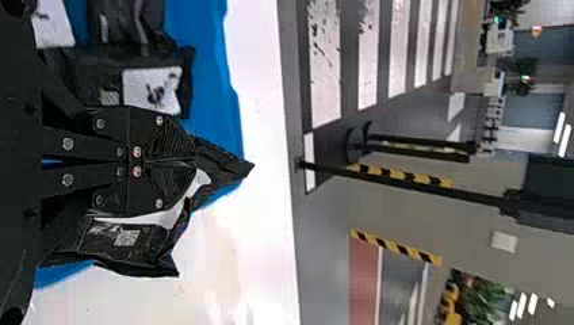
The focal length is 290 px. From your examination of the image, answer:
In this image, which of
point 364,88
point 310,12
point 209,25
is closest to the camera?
point 209,25

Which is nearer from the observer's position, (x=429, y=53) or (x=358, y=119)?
(x=358, y=119)

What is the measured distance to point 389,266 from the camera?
406.3cm

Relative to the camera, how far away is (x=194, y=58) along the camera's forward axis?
1.098ft

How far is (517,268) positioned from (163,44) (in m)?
2.556

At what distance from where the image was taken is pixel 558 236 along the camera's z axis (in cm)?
180.3

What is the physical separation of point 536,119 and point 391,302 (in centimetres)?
916.5

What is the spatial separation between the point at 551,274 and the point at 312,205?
160.9 cm

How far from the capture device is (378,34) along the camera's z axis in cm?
263.9

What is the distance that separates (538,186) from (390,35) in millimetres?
2115

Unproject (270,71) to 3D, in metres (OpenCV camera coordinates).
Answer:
(-0.029, -0.152, 0.492)

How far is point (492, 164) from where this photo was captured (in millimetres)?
2345

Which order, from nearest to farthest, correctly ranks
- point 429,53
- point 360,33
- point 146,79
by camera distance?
point 146,79, point 360,33, point 429,53

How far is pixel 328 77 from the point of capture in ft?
6.791

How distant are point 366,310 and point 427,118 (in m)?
2.949

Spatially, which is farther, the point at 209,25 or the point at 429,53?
the point at 429,53

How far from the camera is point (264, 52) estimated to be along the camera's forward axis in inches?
18.63

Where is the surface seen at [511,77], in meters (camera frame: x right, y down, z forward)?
(7.556, -2.826, 9.799)

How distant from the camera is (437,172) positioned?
2300 millimetres

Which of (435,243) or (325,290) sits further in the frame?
(325,290)

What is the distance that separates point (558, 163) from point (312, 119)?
1.271m

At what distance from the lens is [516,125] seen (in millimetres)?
9957

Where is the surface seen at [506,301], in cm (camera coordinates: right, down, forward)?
(662.9, 423.2, 875.8)
